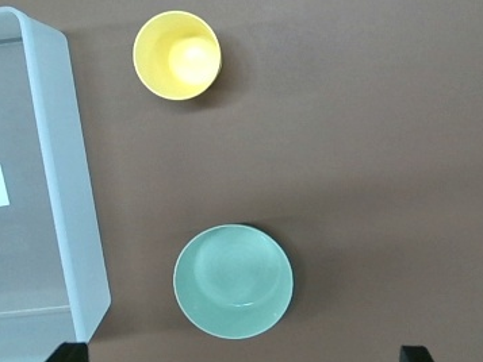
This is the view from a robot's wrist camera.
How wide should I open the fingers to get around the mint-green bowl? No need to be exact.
12 centimetres.
